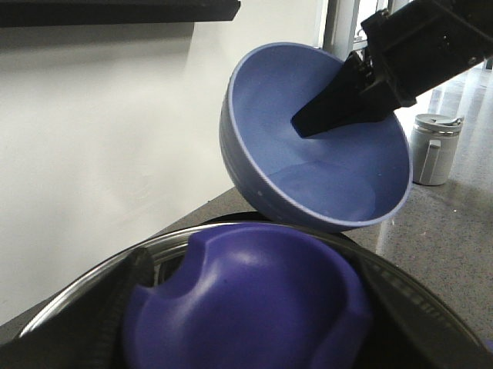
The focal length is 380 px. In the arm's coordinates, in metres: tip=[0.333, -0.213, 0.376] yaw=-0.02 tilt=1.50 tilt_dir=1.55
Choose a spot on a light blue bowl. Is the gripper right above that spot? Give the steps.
Light blue bowl: pixel (340, 180)
Where the gripper would land: (245, 276)
Offset right in the picture ≈ 0.079 m
Offset up in the picture ≈ 0.185 m
Picture right, in the arm's axes = (cos(yaw), sin(yaw)) = (cos(-0.02), sin(-0.02)) = (1.000, -0.020)
Picture up, in the arm's axes = (-sin(yaw), cos(yaw)) = (0.020, 1.000)
Move = offset right × picture right + offset up × picture up = 0.079 × (1.000, -0.020) + 0.185 × (0.020, 1.000) = (0.083, 0.183) m
New position = tip + move = (0.333, -0.213) + (0.083, 0.183) = (0.416, -0.030) m
Distance to move = √(0.083² + 0.183²) = 0.201 m
Lined up (within 0.02 m)? 0.201 ≥ 0.02, so no
